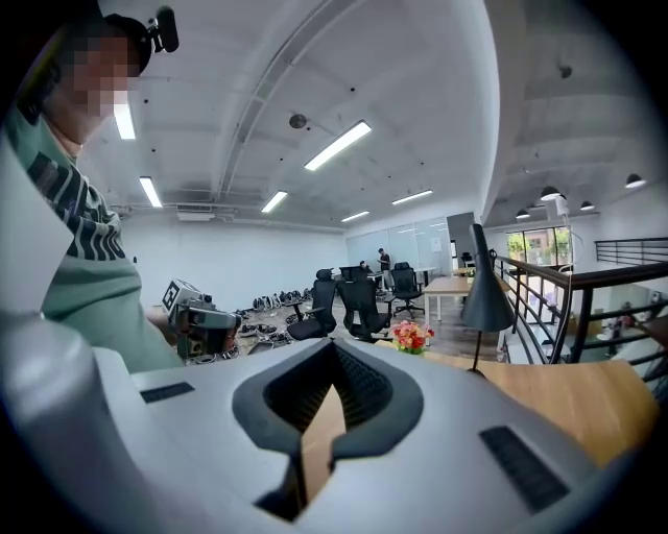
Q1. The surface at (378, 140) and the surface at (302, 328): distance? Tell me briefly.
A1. approx 12.5 ft

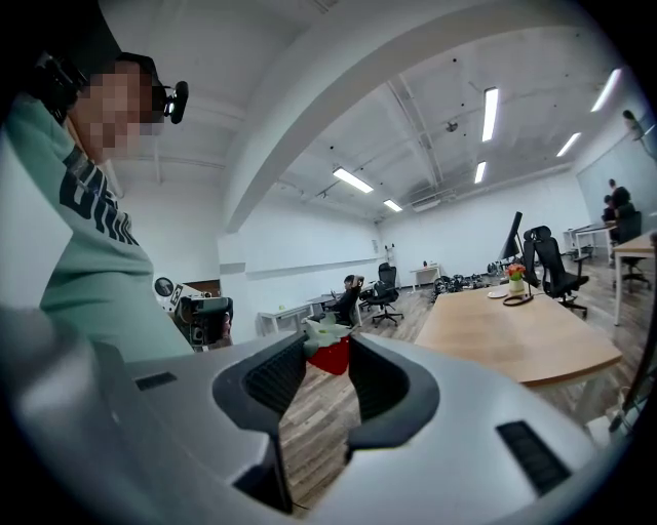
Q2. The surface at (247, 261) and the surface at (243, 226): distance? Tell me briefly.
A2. approx 2.2 ft

